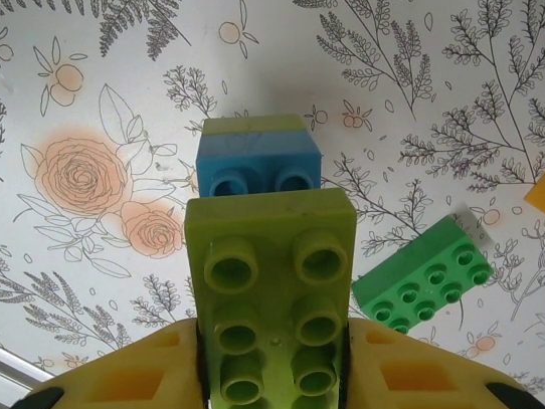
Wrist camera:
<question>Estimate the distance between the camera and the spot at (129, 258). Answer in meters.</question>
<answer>0.196 meters</answer>
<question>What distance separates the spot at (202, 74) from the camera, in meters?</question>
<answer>0.159 meters</answer>
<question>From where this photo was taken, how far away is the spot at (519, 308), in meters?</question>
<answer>0.239 meters</answer>
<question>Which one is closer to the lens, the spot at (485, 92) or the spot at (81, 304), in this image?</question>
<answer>the spot at (485, 92)</answer>
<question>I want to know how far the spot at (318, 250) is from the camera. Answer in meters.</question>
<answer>0.074 meters</answer>
